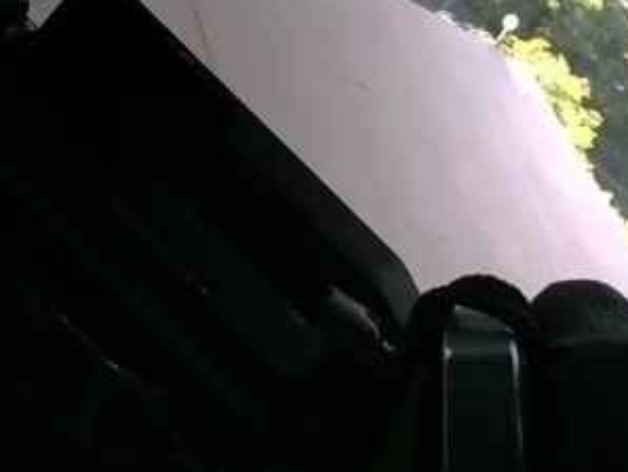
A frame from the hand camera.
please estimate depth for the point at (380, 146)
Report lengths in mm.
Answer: Approx. 542 mm.
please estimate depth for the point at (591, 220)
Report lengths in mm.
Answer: Approx. 713 mm.
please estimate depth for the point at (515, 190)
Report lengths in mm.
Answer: Approx. 644 mm.
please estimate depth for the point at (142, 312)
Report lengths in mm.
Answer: Approx. 99 mm.
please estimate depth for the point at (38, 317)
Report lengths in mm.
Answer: Approx. 101 mm.
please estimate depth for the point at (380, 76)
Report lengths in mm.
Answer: Approx. 620 mm.
